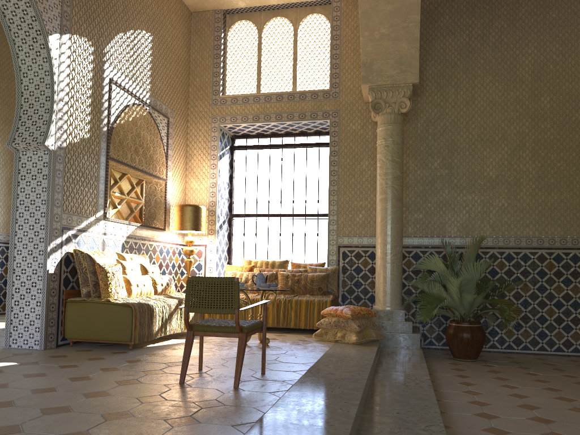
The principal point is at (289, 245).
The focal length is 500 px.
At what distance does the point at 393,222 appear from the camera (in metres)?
10.7

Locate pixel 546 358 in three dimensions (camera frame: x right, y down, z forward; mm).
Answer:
(5294, 2324, 10337)

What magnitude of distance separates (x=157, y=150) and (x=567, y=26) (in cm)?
948

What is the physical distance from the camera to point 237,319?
5577 mm

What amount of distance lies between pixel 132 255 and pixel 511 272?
804cm

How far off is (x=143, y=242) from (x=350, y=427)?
7619mm

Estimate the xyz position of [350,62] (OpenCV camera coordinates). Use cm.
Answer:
(145, -439, 1204)

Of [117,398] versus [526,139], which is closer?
[117,398]

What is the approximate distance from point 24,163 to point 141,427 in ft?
18.7

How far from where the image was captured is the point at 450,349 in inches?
389

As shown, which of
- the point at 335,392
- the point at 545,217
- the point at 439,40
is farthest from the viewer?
the point at 439,40

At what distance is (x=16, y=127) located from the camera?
7.93 m

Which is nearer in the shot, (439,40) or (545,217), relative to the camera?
(545,217)

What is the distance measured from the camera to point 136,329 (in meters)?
7.83

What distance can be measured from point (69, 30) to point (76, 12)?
43 cm

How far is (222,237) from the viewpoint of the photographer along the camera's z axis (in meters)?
13.0

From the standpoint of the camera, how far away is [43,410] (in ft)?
14.5

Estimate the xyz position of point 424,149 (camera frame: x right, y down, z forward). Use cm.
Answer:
(309, -221, 1154)

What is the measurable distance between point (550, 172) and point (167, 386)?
9.40 m

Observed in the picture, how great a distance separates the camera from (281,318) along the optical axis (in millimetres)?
10638

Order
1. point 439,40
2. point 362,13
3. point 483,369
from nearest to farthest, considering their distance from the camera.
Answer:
1. point 483,369
2. point 362,13
3. point 439,40

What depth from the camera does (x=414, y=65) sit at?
417 inches

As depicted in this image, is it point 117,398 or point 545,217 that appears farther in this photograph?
point 545,217
